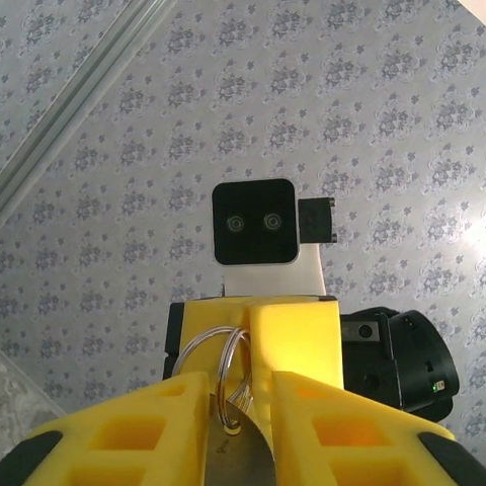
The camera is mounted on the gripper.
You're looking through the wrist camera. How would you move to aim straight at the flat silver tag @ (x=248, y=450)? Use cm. 0.2 to the right and 1.7 down
